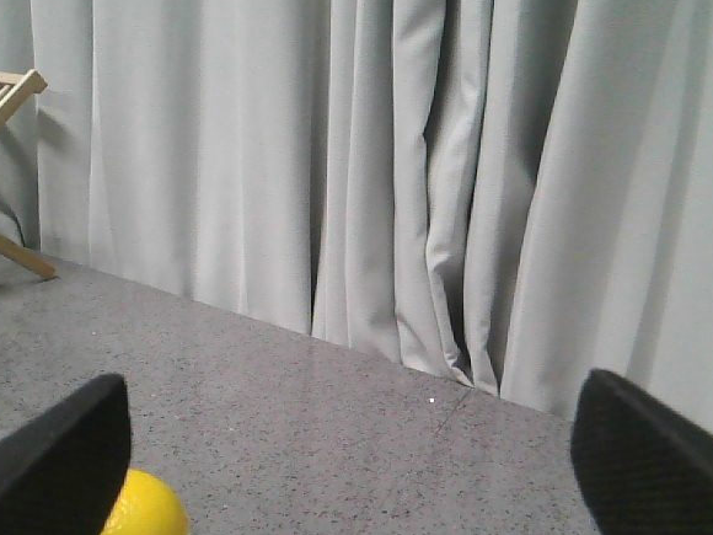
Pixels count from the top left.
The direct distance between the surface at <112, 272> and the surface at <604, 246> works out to 66.1 centimetres.
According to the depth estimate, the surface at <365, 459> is 50.7 centimetres from the camera.
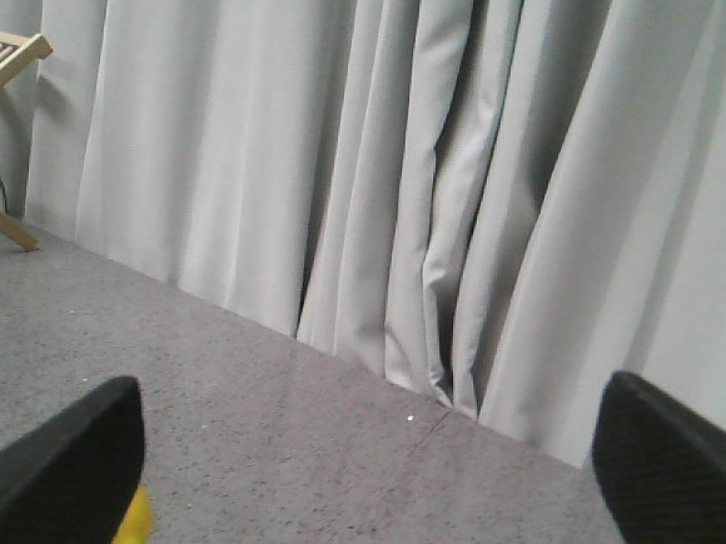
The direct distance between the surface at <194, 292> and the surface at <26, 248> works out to 23.4 centimetres.
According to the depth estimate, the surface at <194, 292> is 80.1 centimetres from the camera.
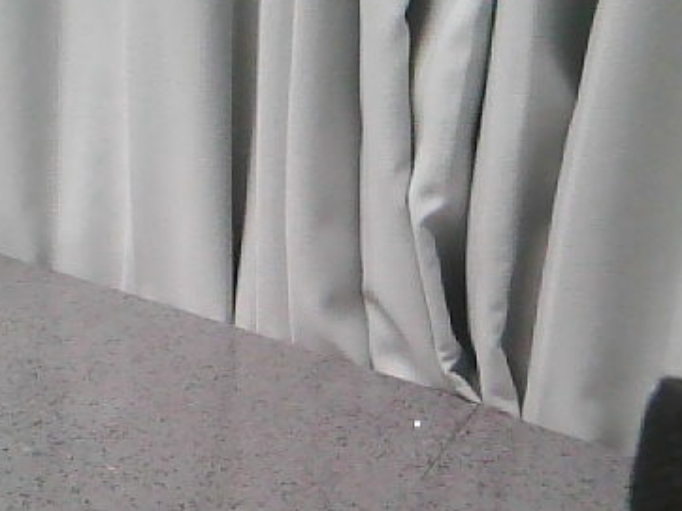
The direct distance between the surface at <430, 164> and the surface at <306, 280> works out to 14.1 centimetres.
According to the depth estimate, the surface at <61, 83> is 77.0 centimetres from the camera.
